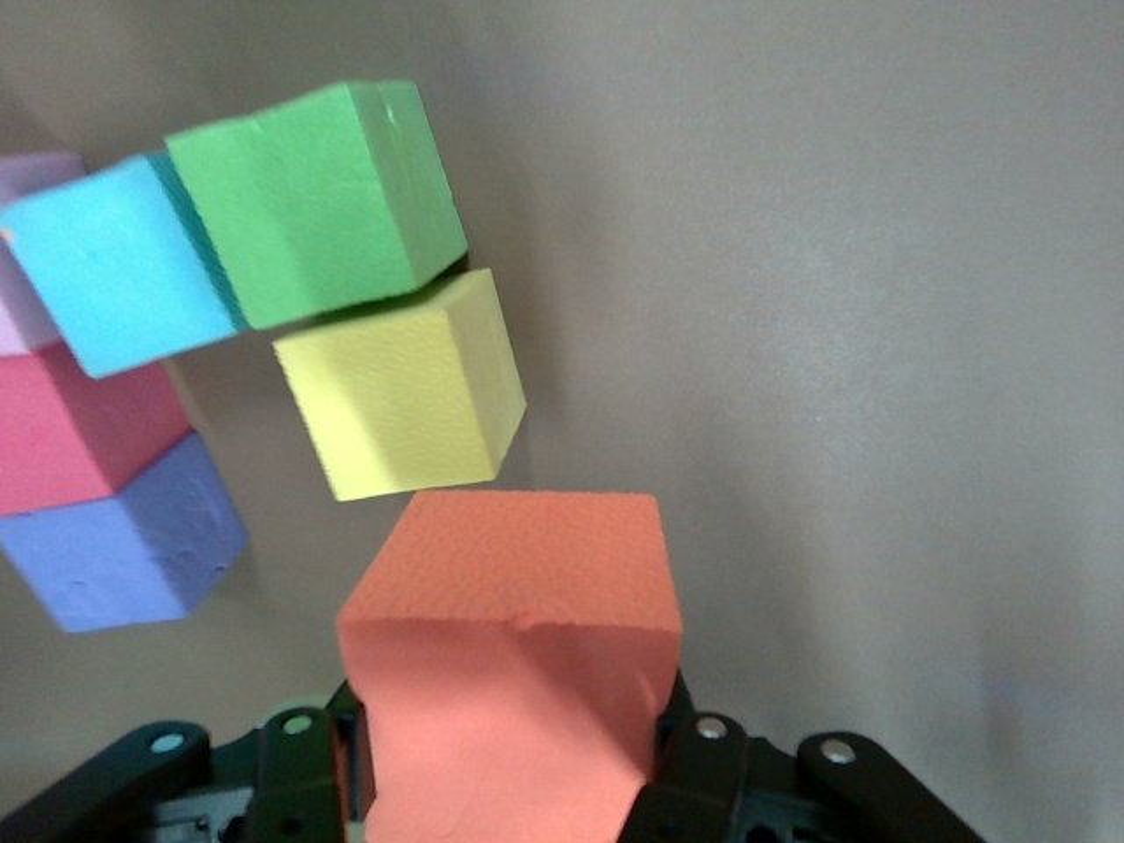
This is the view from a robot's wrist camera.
Q: Would a depth camera at this viewpoint give the orange block at pixel (513, 624) a greater depth reading than the yellow block at pixel (404, 385)?
A. no
B. yes
A: A. no
Q: If you reflected this image in a mirror held along its bottom edge, would the reflection show the blue block at pixel (130, 557) to the left or right of the green block at pixel (322, 194)?
A. left
B. right
A: A. left
Q: Would the blue block at pixel (130, 557) have to shift right in the image to move horizontally toward the green block at pixel (322, 194)?
A. yes
B. no
A: A. yes
Q: Would the blue block at pixel (130, 557) need a longer hook than the orange block at pixel (513, 624) to pull it in to the camera?
A. yes
B. no
A: A. yes
